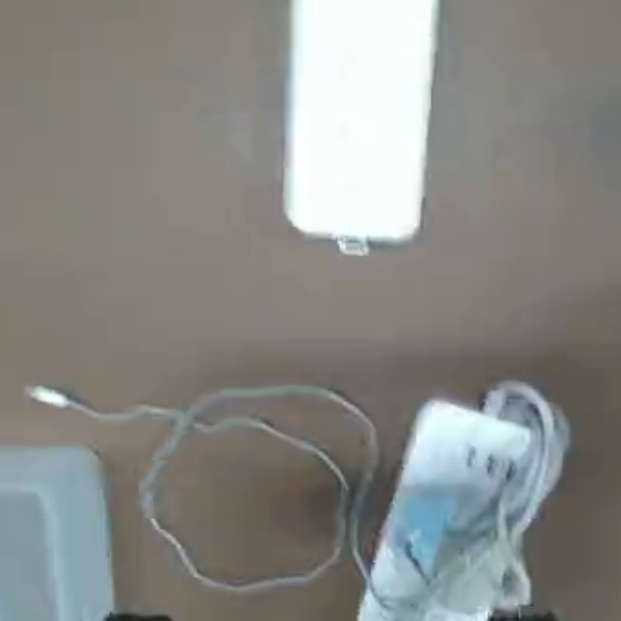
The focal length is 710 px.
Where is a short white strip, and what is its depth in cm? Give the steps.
Location: (419, 612)
Opposite edges: (391, 503), (520, 541)
Apparent size = sqrt((520 - 391)^2 + (541 - 503)^2) = 134 px
Actual size: about 9.0 cm
Distance from the camera = focal length * actual size / apparent size = 710 * 9.0 / 134 = 47.7 cm
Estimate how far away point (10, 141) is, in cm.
44.6
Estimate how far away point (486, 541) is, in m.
0.461
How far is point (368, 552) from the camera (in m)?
0.525
